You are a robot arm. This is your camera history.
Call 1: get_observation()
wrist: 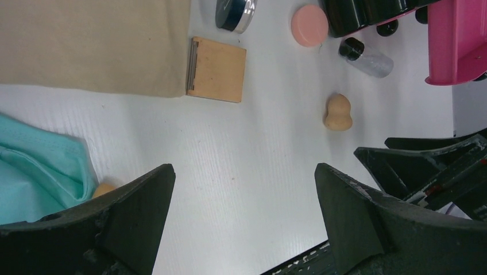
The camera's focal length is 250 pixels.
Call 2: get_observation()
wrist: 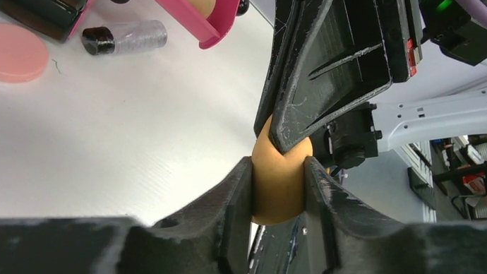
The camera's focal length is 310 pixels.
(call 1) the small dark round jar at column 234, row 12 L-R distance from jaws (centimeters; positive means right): -1
